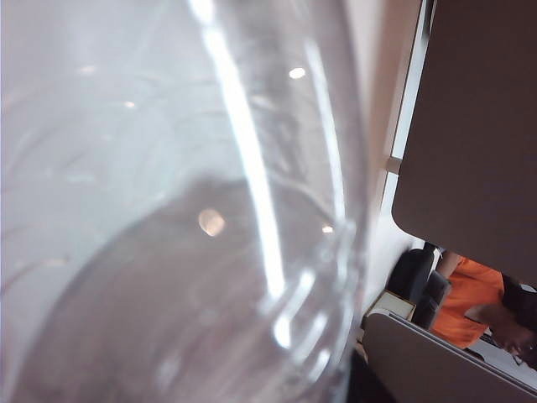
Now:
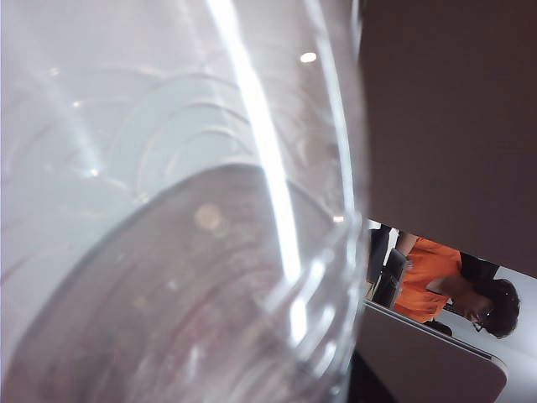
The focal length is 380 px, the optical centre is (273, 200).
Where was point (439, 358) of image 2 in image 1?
[484, 391]
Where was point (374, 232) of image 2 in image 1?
[417, 253]
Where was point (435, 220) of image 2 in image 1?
[493, 245]
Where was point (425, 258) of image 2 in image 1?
[466, 283]
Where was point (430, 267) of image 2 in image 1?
[469, 293]
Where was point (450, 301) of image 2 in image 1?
[488, 332]
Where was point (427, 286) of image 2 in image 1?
[466, 313]
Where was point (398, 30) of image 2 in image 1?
[468, 45]
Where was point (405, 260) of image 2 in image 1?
[447, 284]
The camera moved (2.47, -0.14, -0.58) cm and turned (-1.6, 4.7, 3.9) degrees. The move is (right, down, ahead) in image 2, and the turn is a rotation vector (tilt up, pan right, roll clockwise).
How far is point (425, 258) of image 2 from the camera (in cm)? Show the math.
Same point in image 1: (466, 283)
Lens distortion: small
Without the rotation = (466, 283) rotated by (1.6, -4.7, -3.9) degrees = (432, 257)
Parallax in x = 432 - 425 = 7 px, too small to triangulate
Depth by eye: about 175.0 cm
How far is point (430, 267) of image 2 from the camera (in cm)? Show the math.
Same point in image 1: (469, 293)
Lens distortion: small
Without the rotation = (469, 293) rotated by (1.6, -4.7, -3.9) degrees = (435, 267)
Parallax in x = 435 - 430 = 5 px, too small to triangulate
Depth by eye: about 177.1 cm
